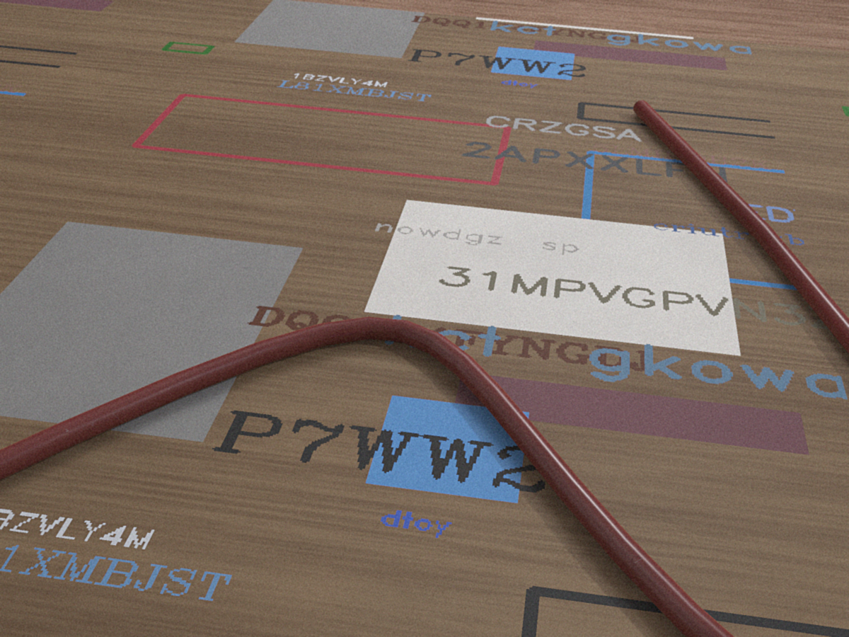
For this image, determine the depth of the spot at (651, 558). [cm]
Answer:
That's 27.0 centimetres.
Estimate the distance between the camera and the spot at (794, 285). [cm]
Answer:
Roughly 39.4 centimetres from the viewpoint.
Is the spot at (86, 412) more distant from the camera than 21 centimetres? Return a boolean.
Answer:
True
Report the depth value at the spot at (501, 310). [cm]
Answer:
37.4 centimetres from the camera.
